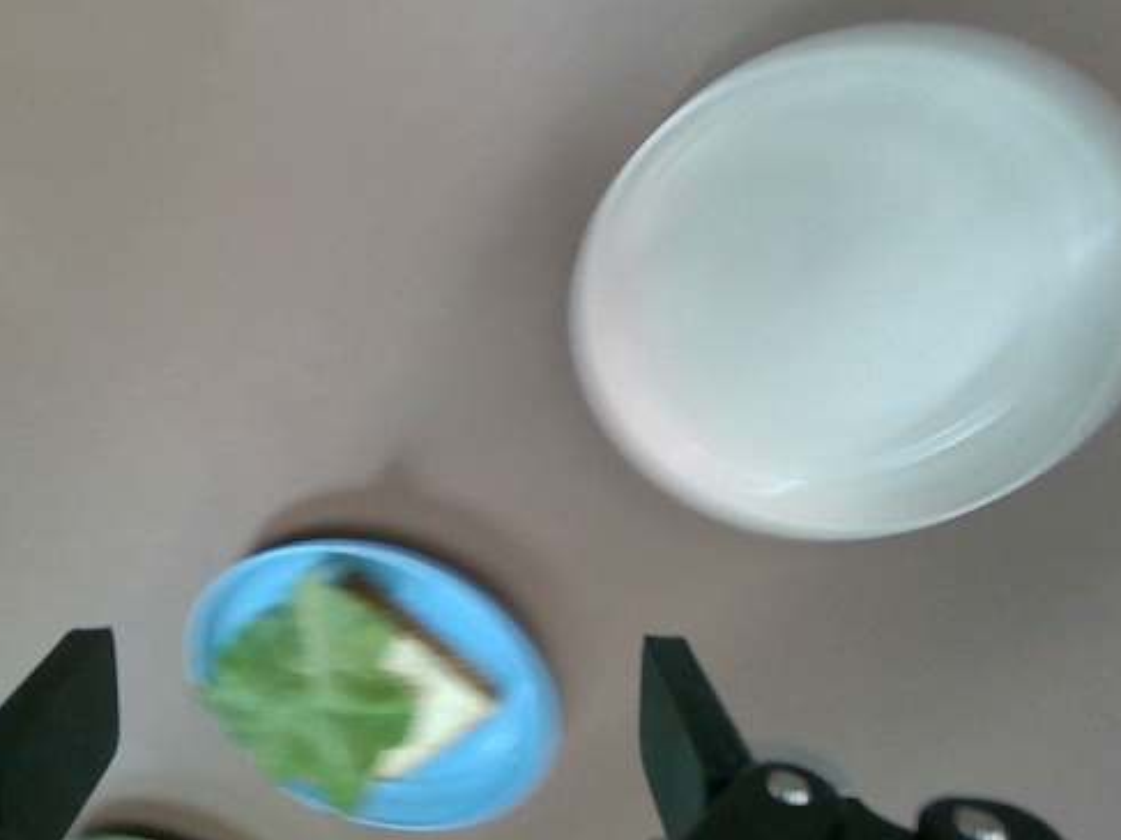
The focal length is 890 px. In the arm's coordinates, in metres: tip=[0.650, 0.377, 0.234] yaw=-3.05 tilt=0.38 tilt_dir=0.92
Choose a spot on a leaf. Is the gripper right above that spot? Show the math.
Leaf: at (304, 696)
Where the gripper would land: (561, 262)
Error right in the image ≈ -0.118 m
Error up in the image ≈ -0.235 m
Image right, in the arm's axes = (cos(yaw), sin(yaw)) = (cos(-3.05), sin(-3.05)) = (-0.996, -0.091)
Image up, in the arm's axes = (-sin(yaw), cos(yaw)) = (0.091, -0.996)
Move = error right × image right + error up × image up = -0.118 × (-0.996, -0.091) + (-0.235) × (0.091, -0.996) = (0.096, 0.245) m
Goal = tip + move = (0.650, 0.377) + (0.096, 0.245) = (0.746, 0.622) m
Length of the move = √(0.096² + 0.245²) = 0.263 m
Lined up (within 0.02 m)? 0.263 ≥ 0.02, so no
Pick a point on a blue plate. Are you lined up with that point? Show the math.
Blue plate: at (498, 765)
Where the gripper would land: (561, 262)
Error right in the image ≈ -0.020 m
Error up in the image ≈ -0.285 m
Image right, in the arm's axes = (cos(yaw), sin(yaw)) = (cos(-3.05), sin(-3.05)) = (-0.996, -0.091)
Image up, in the arm's axes = (-sin(yaw), cos(yaw)) = (0.091, -0.996)
Move = error right × image right + error up × image up = -0.020 × (-0.996, -0.091) + (-0.285) × (0.091, -0.996) = (-0.006, 0.286) m
Goal = tip + move = (0.650, 0.377) + (-0.006, 0.286) = (0.644, 0.663) m
Length of the move = √((-0.006)² + 0.286²) = 0.286 m
Lined up (within 0.02 m)? 0.286 ≥ 0.02, so no
